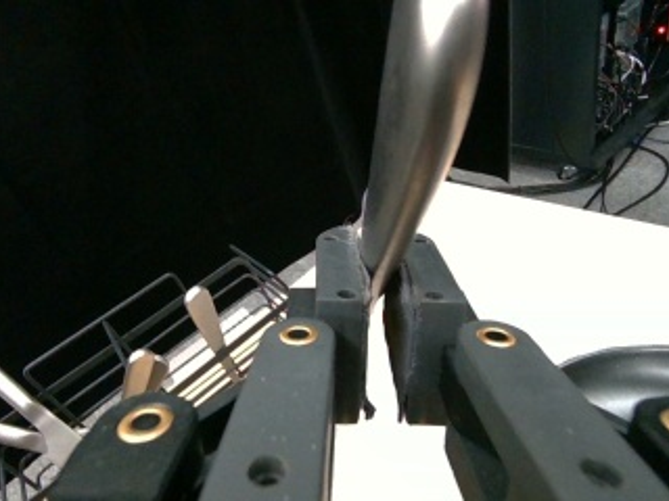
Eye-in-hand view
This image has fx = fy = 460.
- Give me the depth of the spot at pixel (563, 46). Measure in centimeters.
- 130.1 cm
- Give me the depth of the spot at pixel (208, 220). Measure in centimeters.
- 116.1 cm
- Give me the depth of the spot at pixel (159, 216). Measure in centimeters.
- 107.3 cm
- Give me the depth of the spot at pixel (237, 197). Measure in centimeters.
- 119.4 cm
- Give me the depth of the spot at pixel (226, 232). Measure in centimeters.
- 120.8 cm
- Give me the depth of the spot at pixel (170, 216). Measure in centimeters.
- 109.1 cm
